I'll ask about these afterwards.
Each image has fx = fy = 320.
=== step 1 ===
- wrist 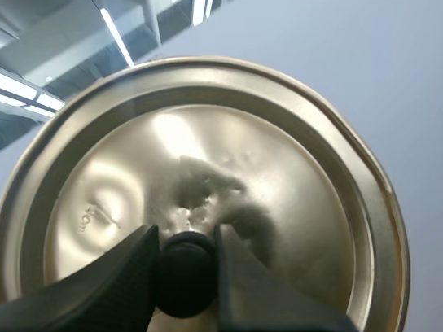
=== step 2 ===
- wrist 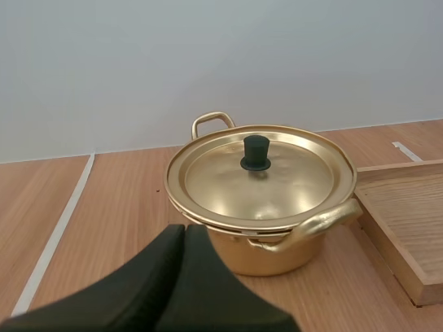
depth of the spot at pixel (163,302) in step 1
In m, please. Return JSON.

{"estimate_m": 0.115}

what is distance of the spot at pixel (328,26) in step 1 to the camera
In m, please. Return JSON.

{"estimate_m": 0.378}

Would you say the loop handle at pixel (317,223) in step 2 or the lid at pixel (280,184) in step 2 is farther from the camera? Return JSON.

{"estimate": "lid"}

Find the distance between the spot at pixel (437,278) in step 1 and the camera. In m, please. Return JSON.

{"estimate_m": 0.424}

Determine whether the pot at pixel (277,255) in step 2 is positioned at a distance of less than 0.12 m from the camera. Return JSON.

{"estimate": false}

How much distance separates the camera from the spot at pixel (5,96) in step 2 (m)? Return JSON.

{"estimate_m": 0.427}

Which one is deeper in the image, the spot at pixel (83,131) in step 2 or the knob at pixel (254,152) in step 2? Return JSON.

{"estimate": "spot at pixel (83,131) in step 2"}

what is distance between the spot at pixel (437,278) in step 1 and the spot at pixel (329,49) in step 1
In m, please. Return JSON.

{"estimate_m": 0.335}

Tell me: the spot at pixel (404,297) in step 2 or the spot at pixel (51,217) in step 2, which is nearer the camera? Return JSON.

{"estimate": "spot at pixel (404,297) in step 2"}

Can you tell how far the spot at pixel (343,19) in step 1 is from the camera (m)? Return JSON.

{"estimate_m": 0.382}

